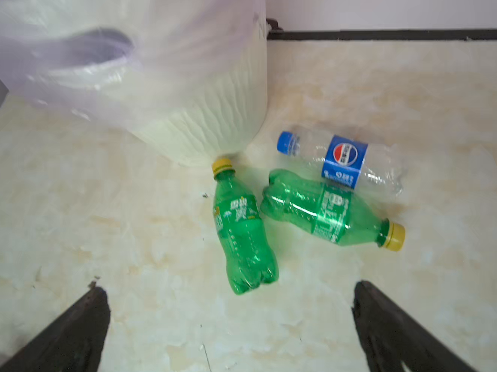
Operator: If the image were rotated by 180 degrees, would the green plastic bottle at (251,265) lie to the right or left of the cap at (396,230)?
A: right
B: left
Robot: A
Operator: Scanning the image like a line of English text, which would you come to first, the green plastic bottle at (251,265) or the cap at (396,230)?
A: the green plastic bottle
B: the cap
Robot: A
